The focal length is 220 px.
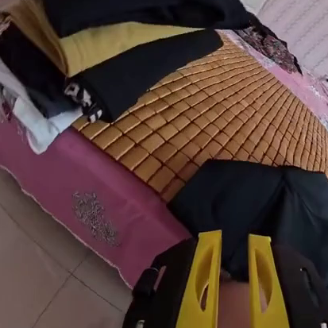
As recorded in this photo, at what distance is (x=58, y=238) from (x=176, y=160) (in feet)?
1.74

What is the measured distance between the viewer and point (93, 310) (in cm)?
54.5

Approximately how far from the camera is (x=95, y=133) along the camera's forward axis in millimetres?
298

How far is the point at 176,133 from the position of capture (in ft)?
1.14

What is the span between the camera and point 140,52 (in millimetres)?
280

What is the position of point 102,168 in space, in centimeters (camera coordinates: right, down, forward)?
(-7.9, 0.3, 29.2)

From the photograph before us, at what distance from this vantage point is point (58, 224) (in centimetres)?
67.5

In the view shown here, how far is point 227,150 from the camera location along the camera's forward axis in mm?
367

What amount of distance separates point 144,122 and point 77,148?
99 millimetres

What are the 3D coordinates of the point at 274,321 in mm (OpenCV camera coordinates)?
(34, 51, 54)

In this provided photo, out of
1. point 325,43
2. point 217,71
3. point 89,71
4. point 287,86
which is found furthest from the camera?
point 325,43

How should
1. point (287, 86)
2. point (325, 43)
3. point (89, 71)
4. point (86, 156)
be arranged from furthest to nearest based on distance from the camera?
1. point (325, 43)
2. point (287, 86)
3. point (86, 156)
4. point (89, 71)

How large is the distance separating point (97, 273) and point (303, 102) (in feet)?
3.24

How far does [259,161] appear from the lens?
1.261 feet

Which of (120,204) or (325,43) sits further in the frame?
(325,43)

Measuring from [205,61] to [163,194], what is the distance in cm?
44.5

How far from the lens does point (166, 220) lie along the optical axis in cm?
27.2

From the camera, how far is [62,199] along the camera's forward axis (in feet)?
1.37

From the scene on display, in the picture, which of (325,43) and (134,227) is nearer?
(134,227)

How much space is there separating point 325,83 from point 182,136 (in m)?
1.78

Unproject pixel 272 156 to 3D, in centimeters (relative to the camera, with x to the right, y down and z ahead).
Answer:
(21.1, -2.2, 41.2)

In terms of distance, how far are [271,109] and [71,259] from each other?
0.71 metres
